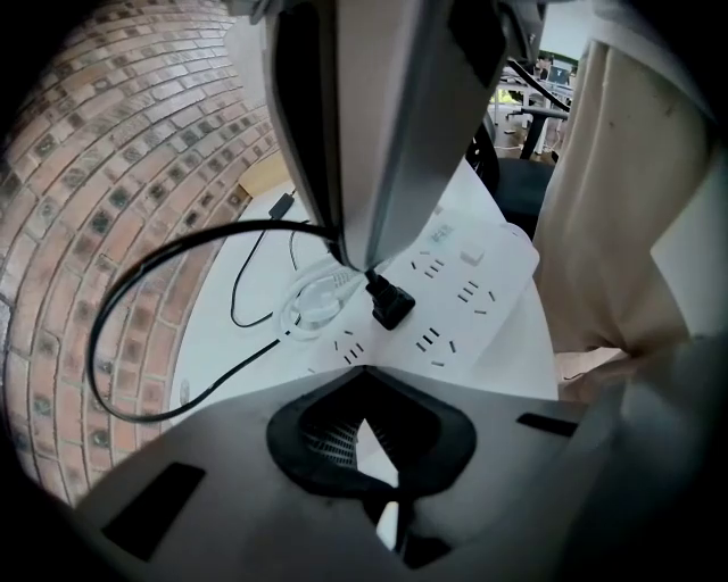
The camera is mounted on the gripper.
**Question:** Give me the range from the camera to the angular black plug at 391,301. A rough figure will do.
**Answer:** 10 cm

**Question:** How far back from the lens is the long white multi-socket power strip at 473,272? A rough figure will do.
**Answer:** 11 cm

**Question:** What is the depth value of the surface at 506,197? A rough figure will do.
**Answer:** 50 cm

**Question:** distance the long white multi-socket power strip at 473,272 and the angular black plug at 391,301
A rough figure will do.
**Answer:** 6 cm

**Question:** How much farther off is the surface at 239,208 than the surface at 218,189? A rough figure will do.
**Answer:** 7 cm

